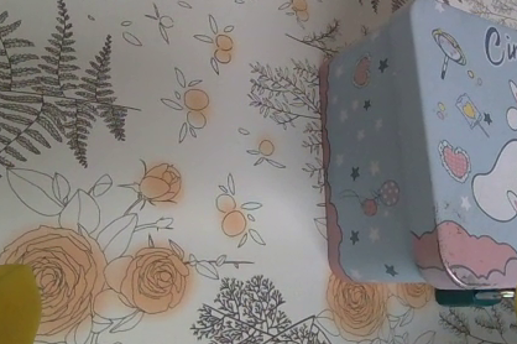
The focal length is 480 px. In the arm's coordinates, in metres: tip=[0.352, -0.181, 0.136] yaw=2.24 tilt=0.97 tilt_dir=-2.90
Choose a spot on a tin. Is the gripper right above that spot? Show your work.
Tin: at (487, 156)
Spot straight below the gripper: (118, 298)
Error right in the picture ≈ 0.135 m
Error up in the picture ≈ 0.056 m
Picture right, in the arm's axes = (cos(yaw), sin(yaw)) = (cos(2.24), sin(2.24)) = (-0.620, 0.784)
Picture up, in the arm's axes = (-sin(yaw), cos(yaw)) = (-0.784, -0.620)
Move = error right × picture right + error up × picture up = 0.135 × (-0.620, 0.784) + 0.056 × (-0.784, -0.620) = (-0.128, 0.071) m
Target = tip + move = (0.352, -0.181) + (-0.128, 0.071) = (0.224, -0.110) m
Distance to move = √((-0.128)² + 0.071²) = 0.146 m
Lined up (within 0.02 m)? 0.146 ≥ 0.02, so no
